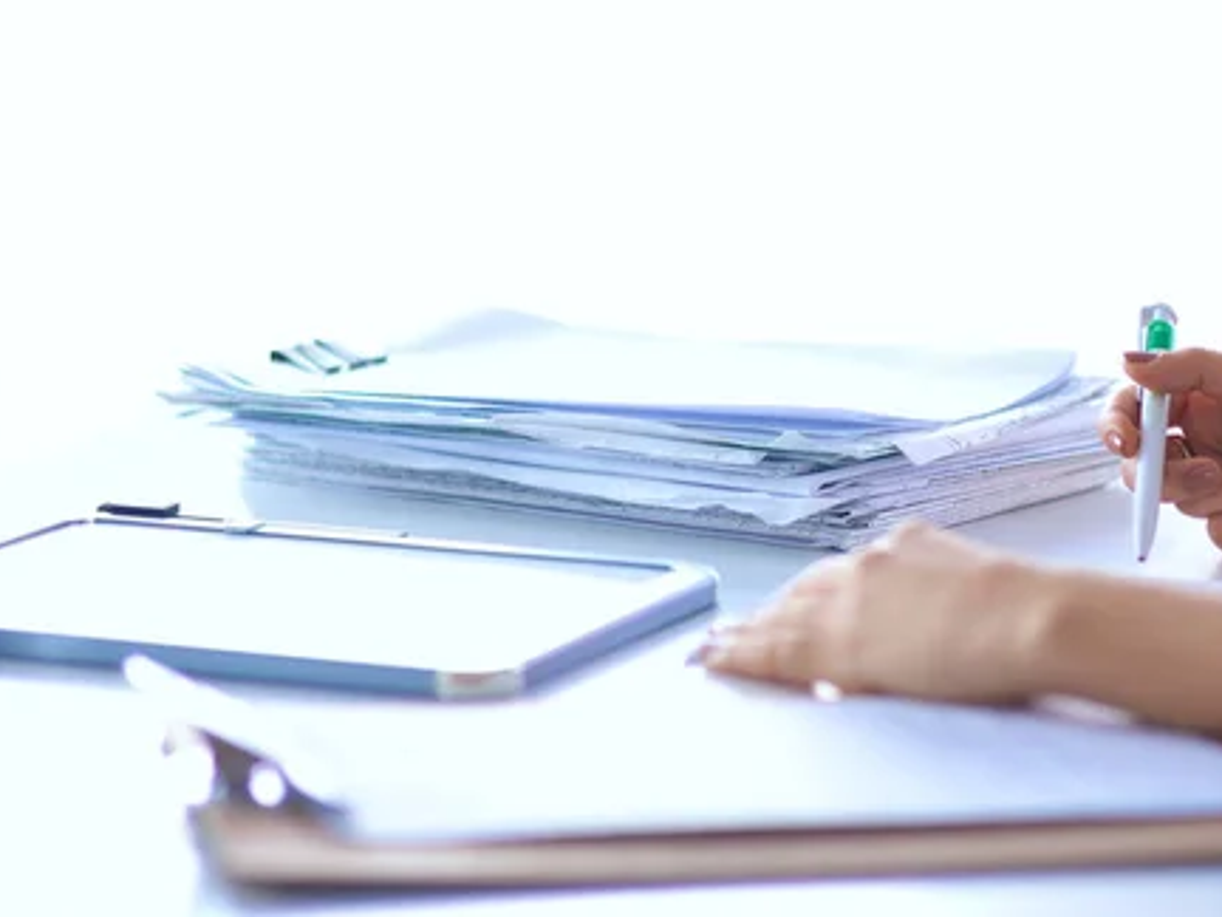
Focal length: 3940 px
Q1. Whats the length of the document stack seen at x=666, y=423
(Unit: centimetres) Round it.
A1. Around 33cm.

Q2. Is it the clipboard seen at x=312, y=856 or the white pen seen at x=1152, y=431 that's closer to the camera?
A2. The clipboard.

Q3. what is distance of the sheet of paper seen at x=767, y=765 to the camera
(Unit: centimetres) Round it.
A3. Around 101cm.

